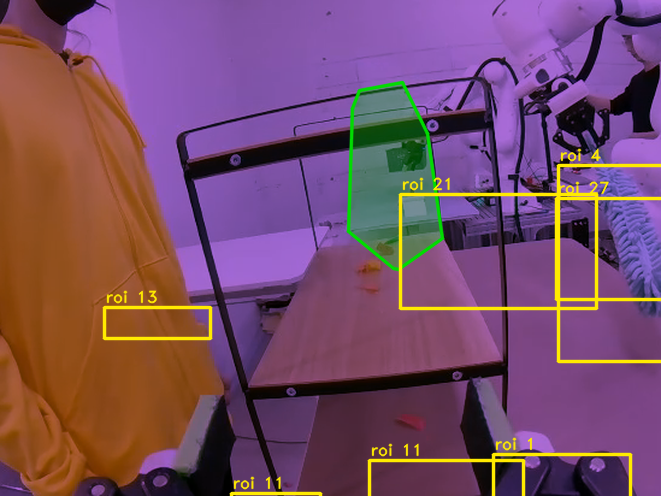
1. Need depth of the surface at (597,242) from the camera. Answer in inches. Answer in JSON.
{"estimate_in": 129.3}
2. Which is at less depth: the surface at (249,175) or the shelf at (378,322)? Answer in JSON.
{"estimate": "shelf at (378,322)"}
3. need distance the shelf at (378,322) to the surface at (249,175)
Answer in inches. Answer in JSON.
{"estimate_in": 121.5}
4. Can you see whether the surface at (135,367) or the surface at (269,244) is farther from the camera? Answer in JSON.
{"estimate": "surface at (269,244)"}
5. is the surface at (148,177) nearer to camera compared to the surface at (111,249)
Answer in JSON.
{"estimate": false}
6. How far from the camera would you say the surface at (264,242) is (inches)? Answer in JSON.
{"estimate_in": 59.3}
